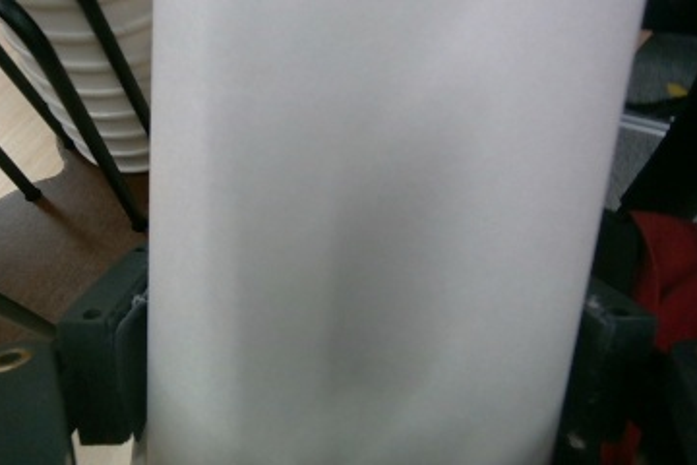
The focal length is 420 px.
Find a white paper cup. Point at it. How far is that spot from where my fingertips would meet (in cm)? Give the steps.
Where the fingertips would meet: pixel (328, 260), depth ≈ 11.4 cm
White paper cup: pixel (386, 233), depth ≈ 5.2 cm
Ahead = object depth - fingertip depth = 5.2 - 11.4 = -6.2 cm
Right of the fingertips ≈ 0.2 cm
Down from the fingertips ≈ -0.7 cm
Total distance = √(ahead² + right² + down²) = √((-6.2)² + 0.2² + (-0.7)²) = 6.2 cm
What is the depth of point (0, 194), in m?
0.24
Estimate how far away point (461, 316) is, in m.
0.05
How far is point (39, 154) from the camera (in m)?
0.25
